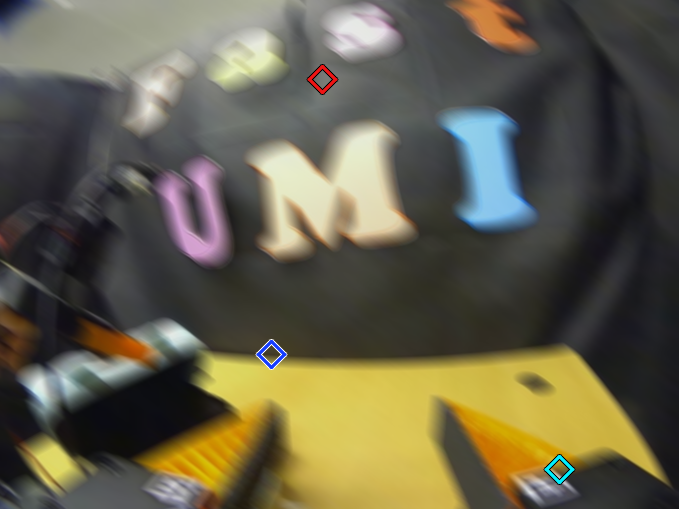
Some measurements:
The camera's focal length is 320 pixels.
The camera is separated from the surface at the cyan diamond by 6 centimeters.
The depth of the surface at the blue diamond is 85 centimeters.
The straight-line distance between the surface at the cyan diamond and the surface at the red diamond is 93 centimeters.
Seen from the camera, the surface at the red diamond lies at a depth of 73 centimeters.
